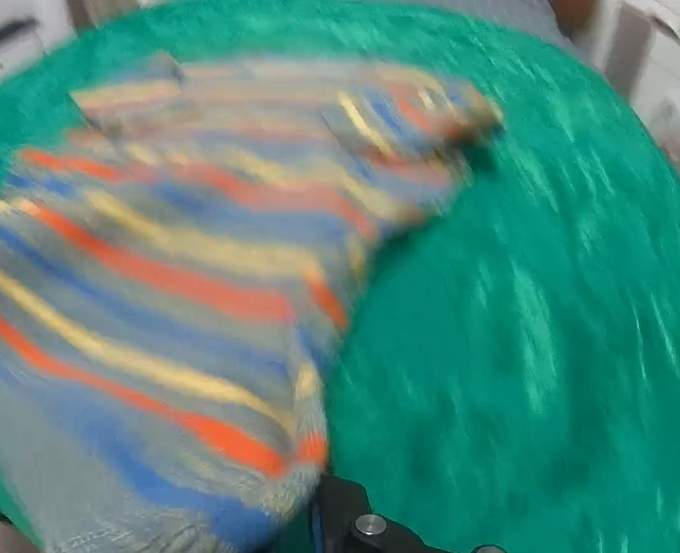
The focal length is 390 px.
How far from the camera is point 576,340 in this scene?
18.8cm

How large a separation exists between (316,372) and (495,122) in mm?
312

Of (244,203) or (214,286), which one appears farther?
(244,203)

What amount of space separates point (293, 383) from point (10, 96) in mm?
844

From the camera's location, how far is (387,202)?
0.24 m

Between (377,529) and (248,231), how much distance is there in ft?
0.54

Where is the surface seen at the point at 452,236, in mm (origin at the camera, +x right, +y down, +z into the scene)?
(68, -25, 229)

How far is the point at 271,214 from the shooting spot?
0.22m

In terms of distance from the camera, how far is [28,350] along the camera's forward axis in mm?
146

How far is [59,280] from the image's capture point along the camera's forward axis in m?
0.17

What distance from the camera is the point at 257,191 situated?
0.23 metres

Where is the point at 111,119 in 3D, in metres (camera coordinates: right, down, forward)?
(-0.214, -0.166, 0.313)

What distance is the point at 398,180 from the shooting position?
0.26 metres

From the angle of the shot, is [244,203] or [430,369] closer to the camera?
[430,369]

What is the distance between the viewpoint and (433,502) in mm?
134

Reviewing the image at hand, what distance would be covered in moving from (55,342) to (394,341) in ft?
0.54

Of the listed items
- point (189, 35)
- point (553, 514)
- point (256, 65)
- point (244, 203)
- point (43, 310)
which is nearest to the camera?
point (553, 514)

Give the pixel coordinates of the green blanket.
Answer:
(569, 326)
